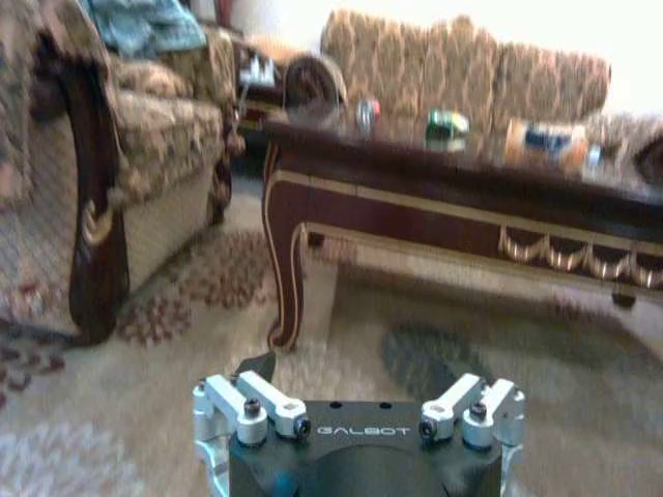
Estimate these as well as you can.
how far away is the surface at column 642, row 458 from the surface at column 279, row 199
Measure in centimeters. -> About 110 centimetres
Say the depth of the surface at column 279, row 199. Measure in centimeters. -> About 88 centimetres
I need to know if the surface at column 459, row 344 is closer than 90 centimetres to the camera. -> No
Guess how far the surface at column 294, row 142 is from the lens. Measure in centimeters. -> About 82 centimetres
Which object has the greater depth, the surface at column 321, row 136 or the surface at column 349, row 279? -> The surface at column 349, row 279
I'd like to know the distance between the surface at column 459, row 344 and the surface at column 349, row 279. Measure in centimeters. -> About 49 centimetres
